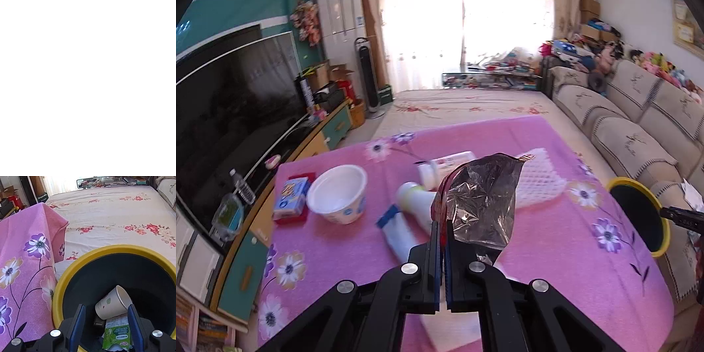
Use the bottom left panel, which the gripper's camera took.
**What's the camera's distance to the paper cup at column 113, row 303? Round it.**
The paper cup at column 113, row 303 sits 33 centimeters from the camera.

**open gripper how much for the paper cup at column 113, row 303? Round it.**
Width-wise, the paper cup at column 113, row 303 comes in at 6 centimeters.

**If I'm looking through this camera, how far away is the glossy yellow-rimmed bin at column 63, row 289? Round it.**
The distance from the camera to the glossy yellow-rimmed bin at column 63, row 289 comes out to 24 centimeters.

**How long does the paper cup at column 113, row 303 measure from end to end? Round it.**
The longest measurement of the paper cup at column 113, row 303 is around 10 centimeters.

